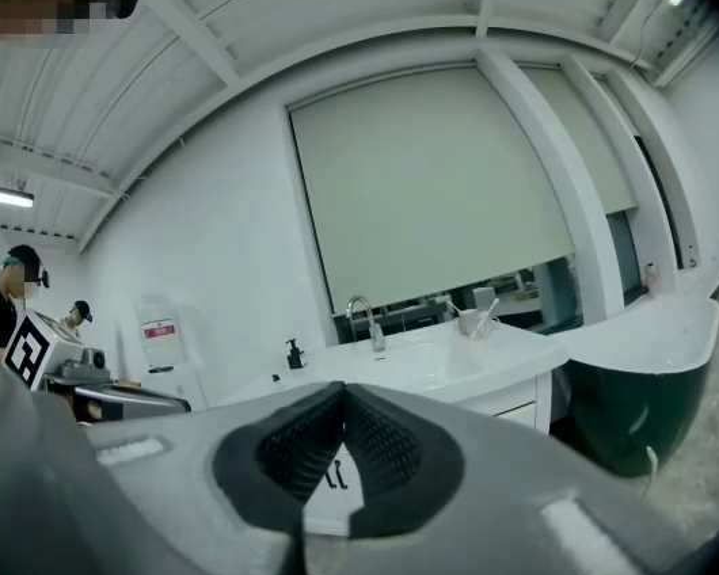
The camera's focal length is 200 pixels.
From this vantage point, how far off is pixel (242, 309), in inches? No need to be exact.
~43 inches

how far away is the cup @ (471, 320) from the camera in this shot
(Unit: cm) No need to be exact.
~80 centimetres

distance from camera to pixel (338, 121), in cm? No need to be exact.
~120 centimetres

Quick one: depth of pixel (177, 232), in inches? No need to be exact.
~48 inches

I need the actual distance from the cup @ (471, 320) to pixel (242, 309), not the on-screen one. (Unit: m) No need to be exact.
~1.19 metres

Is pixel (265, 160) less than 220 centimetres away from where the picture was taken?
yes

